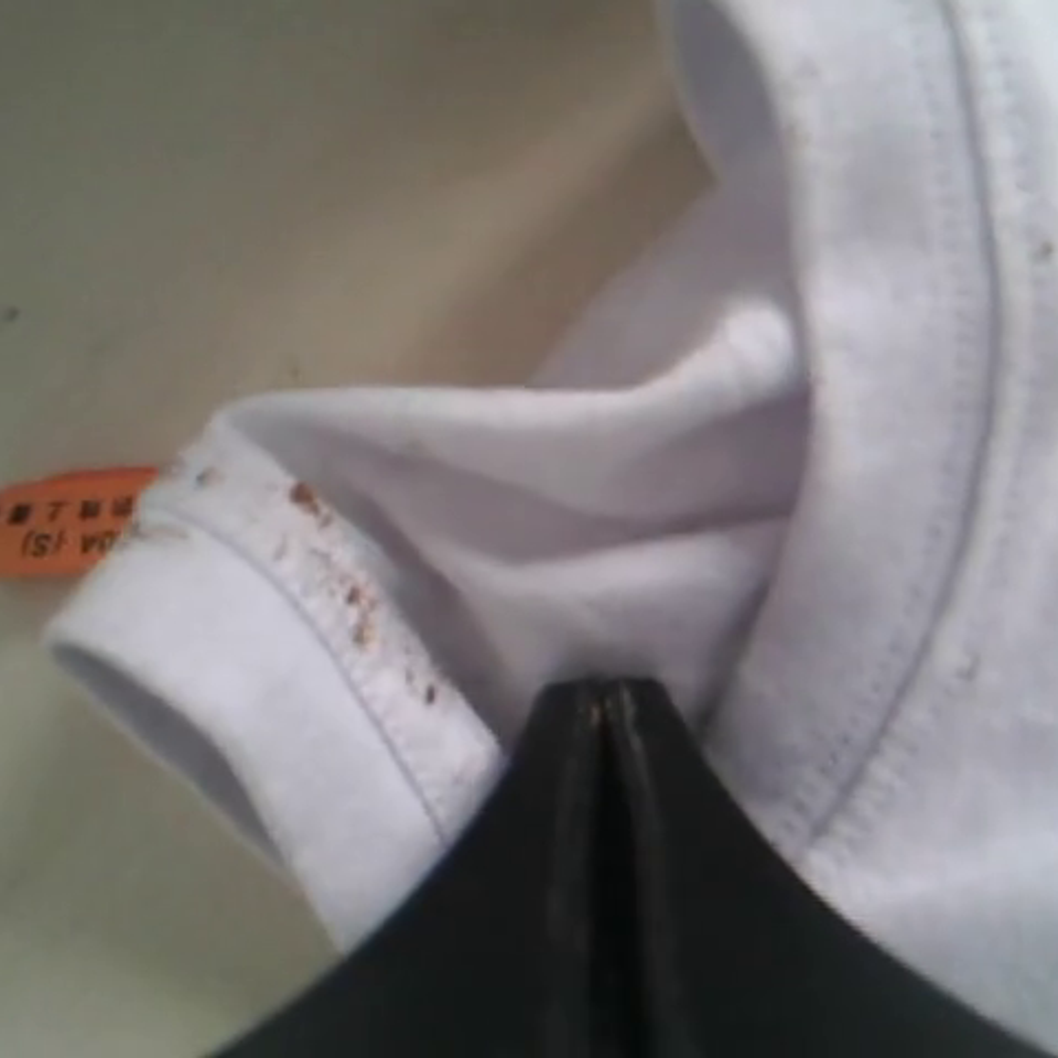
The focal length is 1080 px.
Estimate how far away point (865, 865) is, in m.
0.123
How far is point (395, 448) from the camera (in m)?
0.131
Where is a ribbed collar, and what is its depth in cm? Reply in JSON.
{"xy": [265, 660], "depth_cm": 12.4}
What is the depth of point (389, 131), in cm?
14.2
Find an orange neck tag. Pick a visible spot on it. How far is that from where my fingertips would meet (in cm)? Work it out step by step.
Where the fingertips would meet: pixel (606, 770), depth: about 12.0 cm
Orange neck tag: pixel (58, 516), depth: about 14.7 cm
Forward = object depth - fingertip depth = 14.7 - 12.0 = 2.7 cm
Right of the fingertips: about -7.3 cm
Down from the fingertips: about -2.7 cm
Straight-line distance = sqrt(forward^2 + right^2 + down^2) = sqrt(2.7^2 + (-7.3)^2 + (-2.7)^2) = 8.2 cm
